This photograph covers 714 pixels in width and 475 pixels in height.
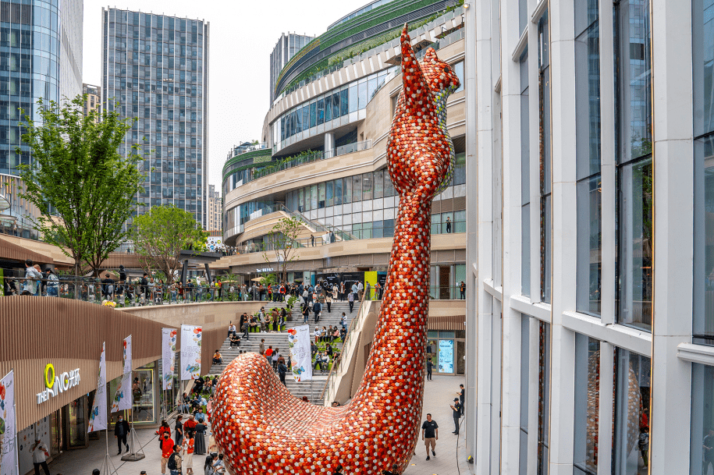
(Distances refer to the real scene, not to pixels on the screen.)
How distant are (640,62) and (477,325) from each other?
9.59 m

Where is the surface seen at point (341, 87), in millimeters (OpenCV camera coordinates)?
(-1304, -12271, 49192)

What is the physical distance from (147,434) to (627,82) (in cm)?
1864

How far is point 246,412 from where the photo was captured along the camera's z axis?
12.4 m

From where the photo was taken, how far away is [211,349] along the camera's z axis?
27.0m

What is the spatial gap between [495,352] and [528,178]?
4.61 m

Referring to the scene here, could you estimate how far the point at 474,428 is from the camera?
15886 mm

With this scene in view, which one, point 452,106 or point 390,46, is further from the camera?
point 390,46

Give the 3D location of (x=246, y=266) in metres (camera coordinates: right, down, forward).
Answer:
(-10.98, 2.86, 58.67)

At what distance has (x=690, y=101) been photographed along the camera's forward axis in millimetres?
4800

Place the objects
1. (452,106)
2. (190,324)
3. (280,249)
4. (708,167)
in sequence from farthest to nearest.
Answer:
(280,249) > (452,106) > (190,324) > (708,167)

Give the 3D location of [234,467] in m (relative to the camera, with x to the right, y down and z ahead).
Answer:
(-2.60, 4.89, 12.51)

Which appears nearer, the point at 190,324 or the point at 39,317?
the point at 39,317

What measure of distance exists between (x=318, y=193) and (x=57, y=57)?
38000 millimetres

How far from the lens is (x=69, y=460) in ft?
54.2

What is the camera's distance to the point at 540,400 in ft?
29.0

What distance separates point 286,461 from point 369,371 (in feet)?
8.26

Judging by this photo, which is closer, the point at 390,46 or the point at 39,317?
the point at 39,317

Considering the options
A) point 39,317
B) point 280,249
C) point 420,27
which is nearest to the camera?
point 39,317

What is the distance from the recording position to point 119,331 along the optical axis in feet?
56.2

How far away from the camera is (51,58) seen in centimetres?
6394

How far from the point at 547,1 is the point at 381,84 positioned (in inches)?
1486

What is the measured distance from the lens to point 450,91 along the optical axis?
14567 mm
